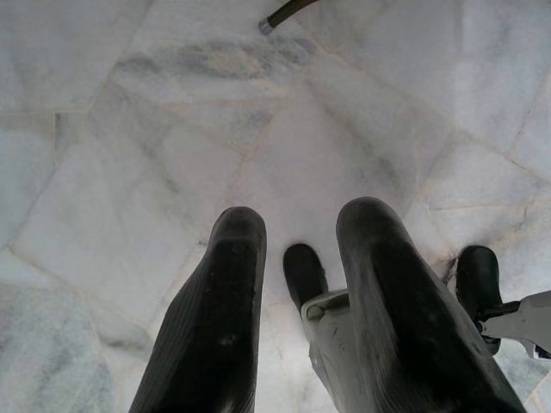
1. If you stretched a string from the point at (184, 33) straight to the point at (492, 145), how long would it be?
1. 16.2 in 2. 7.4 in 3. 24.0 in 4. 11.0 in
3
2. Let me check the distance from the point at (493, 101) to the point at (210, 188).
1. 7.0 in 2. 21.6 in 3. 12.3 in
2
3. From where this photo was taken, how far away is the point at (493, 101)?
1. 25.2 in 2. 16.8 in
1
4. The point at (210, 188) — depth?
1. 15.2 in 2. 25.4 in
2
